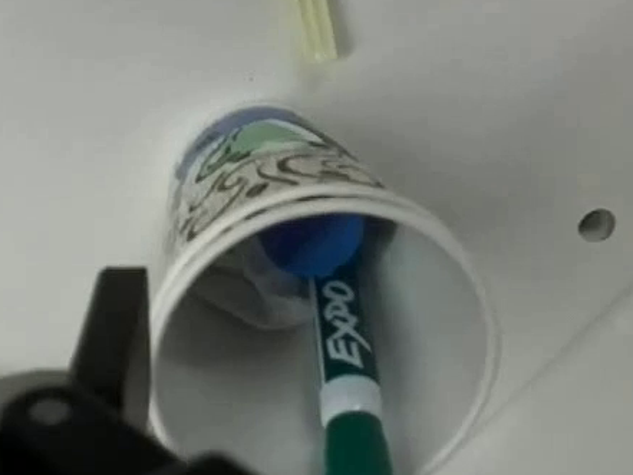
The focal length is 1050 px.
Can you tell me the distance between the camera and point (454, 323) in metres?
0.296

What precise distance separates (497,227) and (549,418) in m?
0.086

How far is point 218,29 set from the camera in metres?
0.336

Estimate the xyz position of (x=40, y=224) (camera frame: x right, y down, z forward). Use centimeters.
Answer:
(-9.4, -0.4, 35.3)

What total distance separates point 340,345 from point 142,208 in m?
0.094

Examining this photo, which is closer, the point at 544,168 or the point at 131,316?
the point at 131,316

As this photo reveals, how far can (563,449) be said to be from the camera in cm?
42.6

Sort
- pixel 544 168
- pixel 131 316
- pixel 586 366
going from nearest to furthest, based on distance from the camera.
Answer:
pixel 131 316, pixel 544 168, pixel 586 366

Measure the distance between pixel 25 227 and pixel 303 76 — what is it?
0.107m

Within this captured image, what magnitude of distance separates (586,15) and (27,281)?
8.30 inches

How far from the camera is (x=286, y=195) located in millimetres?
254

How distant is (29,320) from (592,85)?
0.212 meters

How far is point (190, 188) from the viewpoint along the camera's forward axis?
309 millimetres

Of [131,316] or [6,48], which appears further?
[6,48]

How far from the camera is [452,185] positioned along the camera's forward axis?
1.231ft

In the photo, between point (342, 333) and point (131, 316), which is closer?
point (131, 316)

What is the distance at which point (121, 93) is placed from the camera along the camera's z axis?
1.110 feet

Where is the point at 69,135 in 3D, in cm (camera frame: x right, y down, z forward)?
(-8.2, -3.4, 34.1)

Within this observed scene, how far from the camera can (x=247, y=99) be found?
0.347m

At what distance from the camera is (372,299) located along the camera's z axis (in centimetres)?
32.2

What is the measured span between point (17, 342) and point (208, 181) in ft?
0.388

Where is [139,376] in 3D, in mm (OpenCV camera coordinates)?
(-23, 18, 137)

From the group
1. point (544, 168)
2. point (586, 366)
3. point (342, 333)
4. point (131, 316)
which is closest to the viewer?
point (131, 316)
